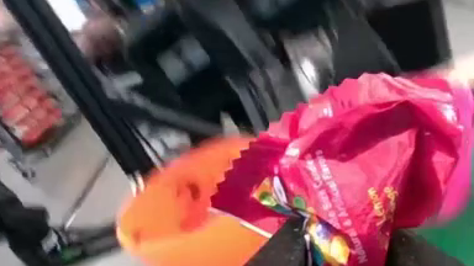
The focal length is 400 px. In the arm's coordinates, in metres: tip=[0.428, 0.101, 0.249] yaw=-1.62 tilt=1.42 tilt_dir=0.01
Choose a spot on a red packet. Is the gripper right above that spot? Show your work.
Red packet: at (328, 257)
Going straight down, the gripper lands at: (335, 237)
Gap right in the image ≈ 0.001 m
Gap up in the image ≈ -0.018 m
Image right, in the arm's axes = (cos(yaw), sin(yaw)) = (cos(-1.62), sin(-1.62)) = (-0.049, -0.999)
Image up, in the arm's axes = (-sin(yaw), cos(yaw)) = (0.999, -0.049)
Move = gap right * image right + gap up * image up = 0.001 * (-0.049, -0.999) + (-0.018) * (0.999, -0.049) = (-0.018, 0.000) m
Target = tip + move = (0.428, 0.101) + (-0.018, 0.000) = (0.410, 0.101) m
Distance to move = sqrt((-0.018)^2 + 0.000^2) = 0.018 m
Lined up (within 0.02 m)? 0.018 < 0.02, so yes
